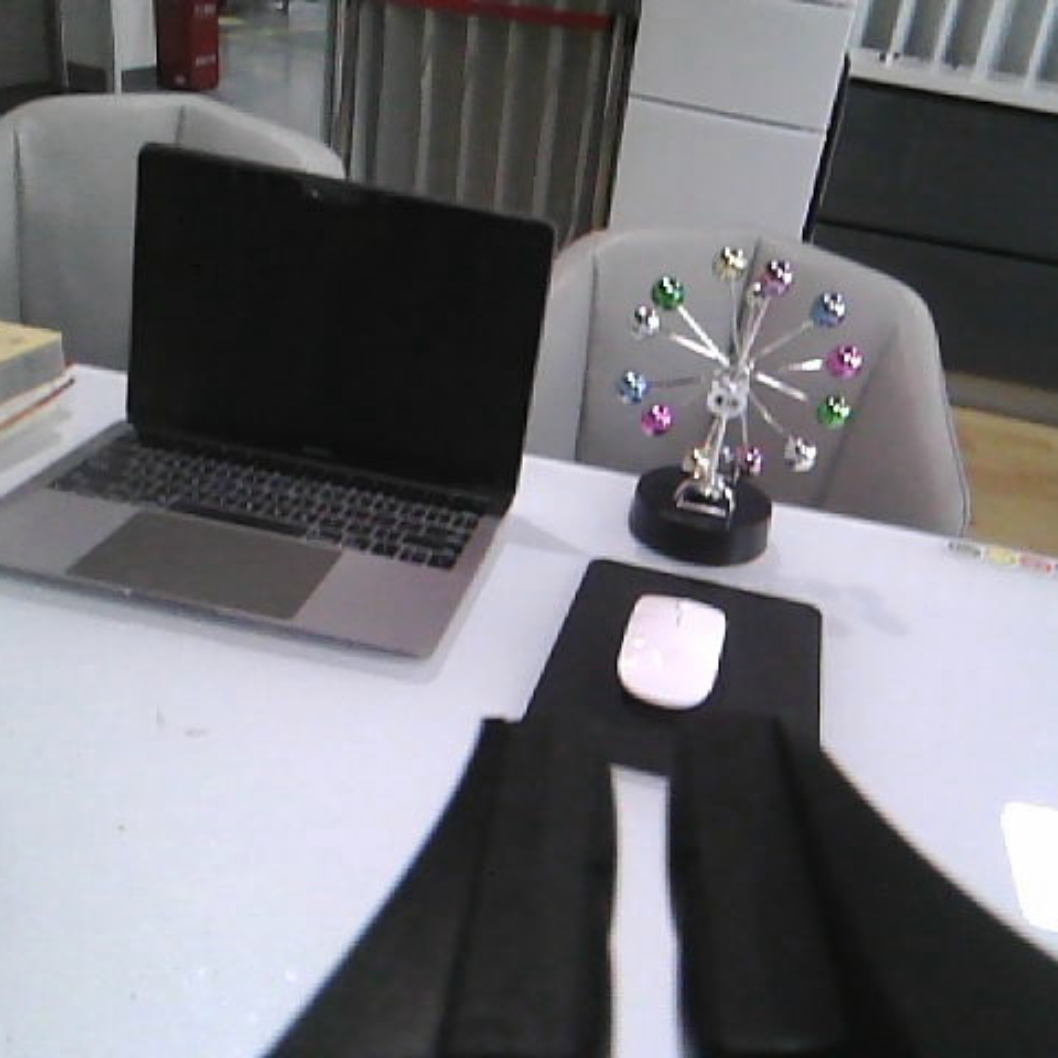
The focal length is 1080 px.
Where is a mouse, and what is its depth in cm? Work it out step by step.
Location: (671, 651)
Edge pixels: (622, 639), (718, 663)
Span in pixels = sqrt((718 - 622)^2 + (663 - 639)^2) = 99 px
Actual span: about 5.8 cm
Distance = focal length * actual span / span in pixels = 1080 * 5.8 / 99 = 63.3 cm
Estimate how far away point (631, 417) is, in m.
1.018
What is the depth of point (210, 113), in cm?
115.6
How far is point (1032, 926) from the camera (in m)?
0.522
